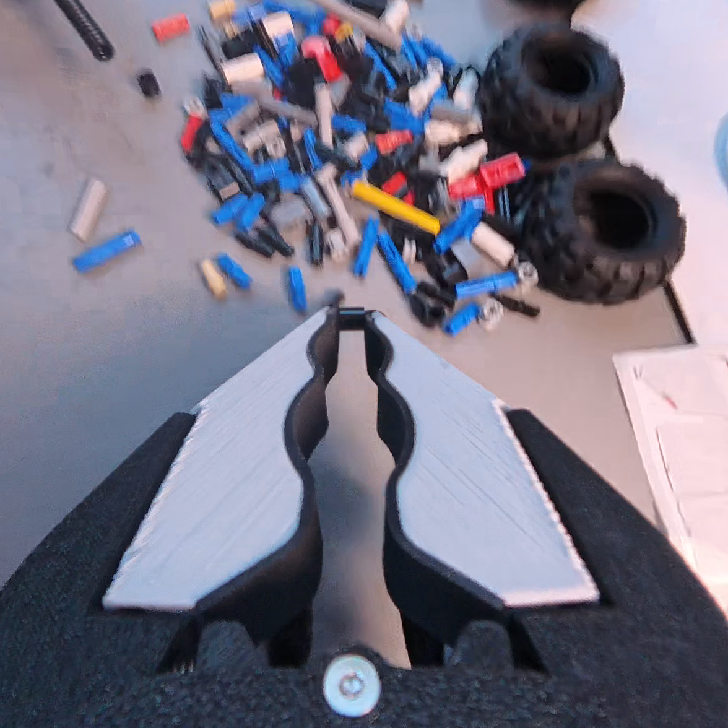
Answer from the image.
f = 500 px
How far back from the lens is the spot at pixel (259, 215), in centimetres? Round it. 19 cm.
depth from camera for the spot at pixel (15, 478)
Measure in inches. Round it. 6 in.
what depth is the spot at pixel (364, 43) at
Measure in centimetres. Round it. 22 cm.
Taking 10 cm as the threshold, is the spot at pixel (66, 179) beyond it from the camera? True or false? True.
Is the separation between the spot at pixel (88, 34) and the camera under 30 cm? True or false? True.
